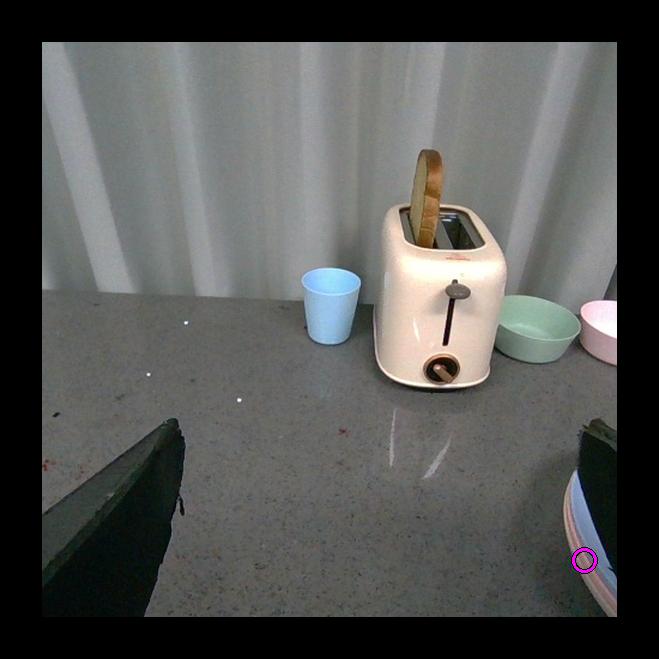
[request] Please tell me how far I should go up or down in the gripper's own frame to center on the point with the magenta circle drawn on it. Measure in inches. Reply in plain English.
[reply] Moving 9.9 in down aligns it.
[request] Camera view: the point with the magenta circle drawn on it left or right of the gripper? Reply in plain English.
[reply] Right, no doubt.
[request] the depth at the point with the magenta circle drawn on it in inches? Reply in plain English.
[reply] Around 13.9 in.
